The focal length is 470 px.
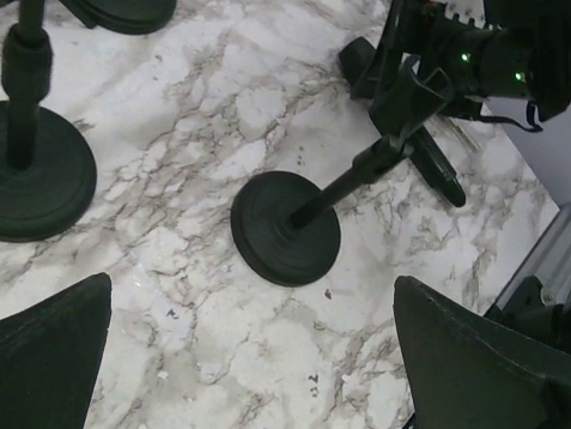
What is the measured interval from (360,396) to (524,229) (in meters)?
0.380

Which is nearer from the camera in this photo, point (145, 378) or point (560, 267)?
point (145, 378)

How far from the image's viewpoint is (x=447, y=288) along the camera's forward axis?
53.2 cm

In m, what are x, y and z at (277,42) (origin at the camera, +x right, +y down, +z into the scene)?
(-0.010, -0.196, 0.540)

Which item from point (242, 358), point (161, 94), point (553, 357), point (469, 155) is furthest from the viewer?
point (469, 155)

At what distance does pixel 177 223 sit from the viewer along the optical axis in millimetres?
394

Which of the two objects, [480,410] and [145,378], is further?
[145,378]

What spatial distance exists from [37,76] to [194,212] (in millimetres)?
188

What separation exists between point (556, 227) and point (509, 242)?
0.126m

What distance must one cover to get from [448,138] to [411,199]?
0.459 ft

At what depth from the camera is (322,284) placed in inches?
17.60

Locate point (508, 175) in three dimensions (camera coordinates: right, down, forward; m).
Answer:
(0.321, -0.056, 0.684)

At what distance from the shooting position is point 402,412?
43.8 cm

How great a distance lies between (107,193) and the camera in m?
0.373

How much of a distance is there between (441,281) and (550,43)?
0.901 ft

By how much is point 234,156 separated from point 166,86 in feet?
0.295

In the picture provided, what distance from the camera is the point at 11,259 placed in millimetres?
320

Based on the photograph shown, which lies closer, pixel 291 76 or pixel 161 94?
pixel 161 94

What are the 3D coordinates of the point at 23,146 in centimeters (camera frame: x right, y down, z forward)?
(-17.3, -4.5, 30.3)

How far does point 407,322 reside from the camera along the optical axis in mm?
133

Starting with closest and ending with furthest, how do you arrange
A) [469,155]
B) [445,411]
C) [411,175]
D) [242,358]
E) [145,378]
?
[445,411] < [145,378] < [242,358] < [411,175] < [469,155]

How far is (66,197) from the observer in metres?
0.340

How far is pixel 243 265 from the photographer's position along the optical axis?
0.411 metres
